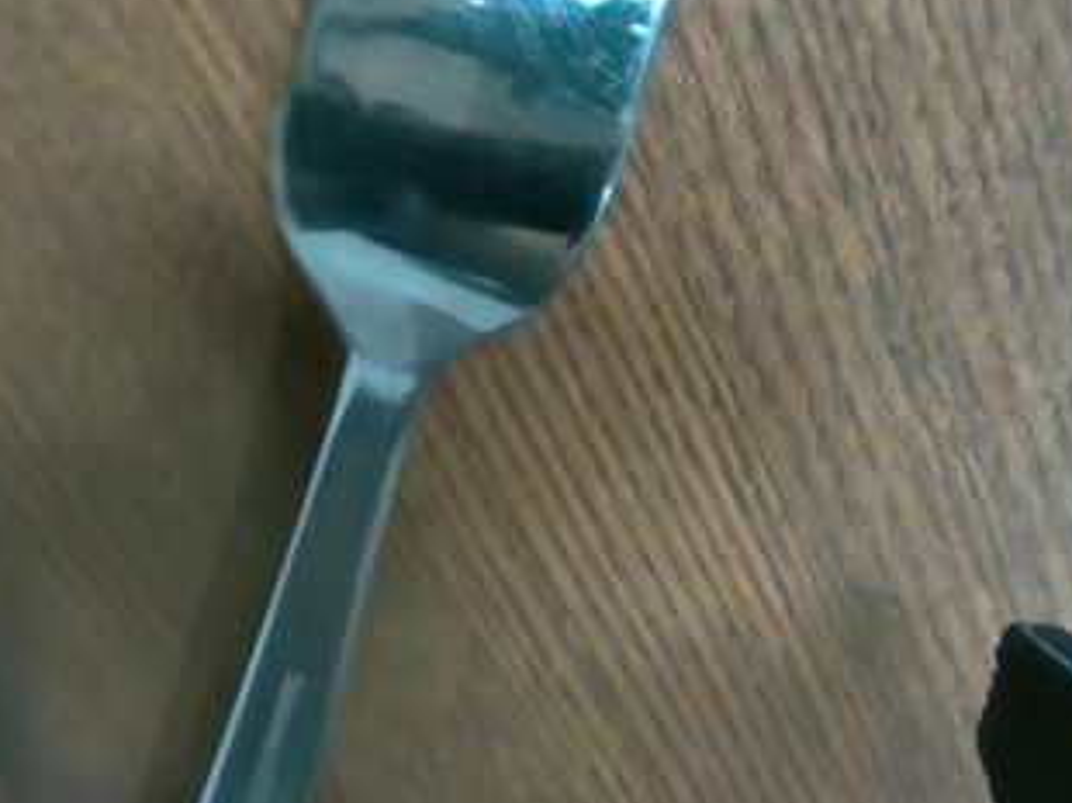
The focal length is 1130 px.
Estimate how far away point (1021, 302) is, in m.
0.10
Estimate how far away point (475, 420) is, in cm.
11.4
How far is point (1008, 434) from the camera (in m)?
0.10
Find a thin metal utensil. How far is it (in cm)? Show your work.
Pixel: (461, 112)
Endpoints: (282, 209), (554, 289)
Size in pixels = sqrt((554 - 282)^2 + (289 - 209)^2) = 284 px
Actual size ≈ 2.3 cm
Distance from the camera = focal length * actual size / size in pixels = 1130 * 2.3 / 284 = 9.2 cm
